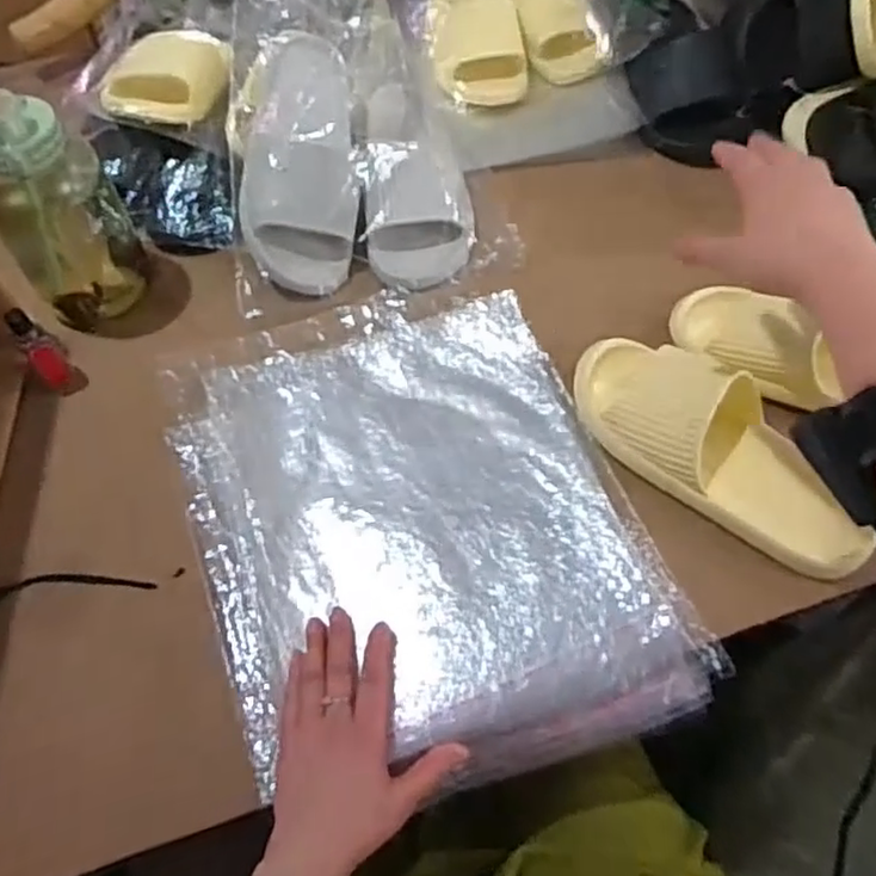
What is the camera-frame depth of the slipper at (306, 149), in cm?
77.9
